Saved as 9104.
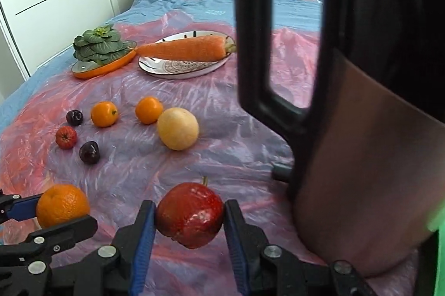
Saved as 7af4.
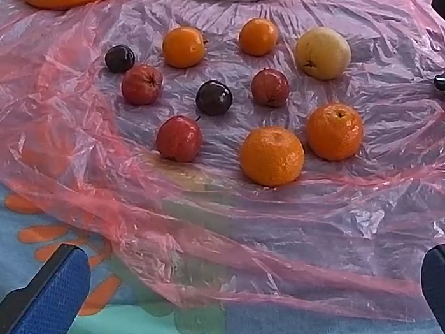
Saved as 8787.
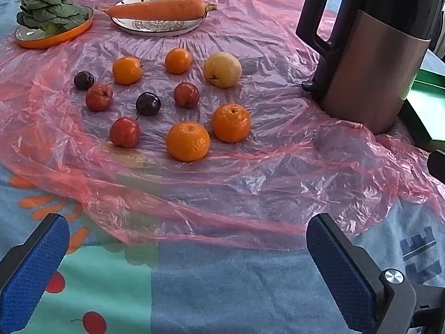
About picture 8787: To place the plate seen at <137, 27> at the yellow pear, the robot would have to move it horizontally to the right in the image.
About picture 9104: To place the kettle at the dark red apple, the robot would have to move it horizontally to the left in the image.
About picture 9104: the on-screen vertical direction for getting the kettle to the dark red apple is down
